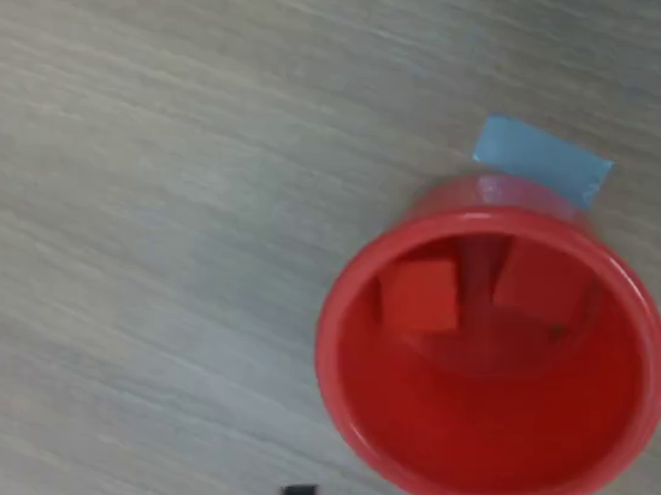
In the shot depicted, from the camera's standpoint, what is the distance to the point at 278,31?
25.6 centimetres

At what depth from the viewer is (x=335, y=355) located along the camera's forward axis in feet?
0.67

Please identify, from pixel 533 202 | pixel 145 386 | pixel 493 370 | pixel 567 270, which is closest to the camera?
pixel 533 202

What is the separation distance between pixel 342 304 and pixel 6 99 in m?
0.17

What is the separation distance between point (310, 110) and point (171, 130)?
5.4 centimetres

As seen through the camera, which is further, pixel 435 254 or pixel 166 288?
pixel 166 288

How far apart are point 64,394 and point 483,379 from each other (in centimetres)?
18.7

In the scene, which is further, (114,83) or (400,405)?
(114,83)

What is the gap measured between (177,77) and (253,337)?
106 millimetres

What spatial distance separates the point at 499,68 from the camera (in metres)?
0.24

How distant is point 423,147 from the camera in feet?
0.85

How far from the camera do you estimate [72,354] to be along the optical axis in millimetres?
325

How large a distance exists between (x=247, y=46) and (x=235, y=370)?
0.433 ft

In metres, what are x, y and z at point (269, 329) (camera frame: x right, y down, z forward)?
(-0.025, 0.033, 0.299)

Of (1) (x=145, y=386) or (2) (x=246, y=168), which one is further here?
(1) (x=145, y=386)

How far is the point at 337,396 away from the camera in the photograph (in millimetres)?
208

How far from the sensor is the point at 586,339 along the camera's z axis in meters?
0.25

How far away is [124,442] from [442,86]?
0.21m

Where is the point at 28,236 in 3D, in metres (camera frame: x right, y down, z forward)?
(-0.124, -0.004, 0.309)

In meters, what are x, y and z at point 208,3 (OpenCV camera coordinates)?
(-0.042, -0.084, 0.258)

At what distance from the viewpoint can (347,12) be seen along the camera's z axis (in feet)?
0.82

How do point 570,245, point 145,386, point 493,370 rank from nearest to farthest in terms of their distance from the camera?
point 570,245 < point 493,370 < point 145,386

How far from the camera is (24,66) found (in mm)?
283
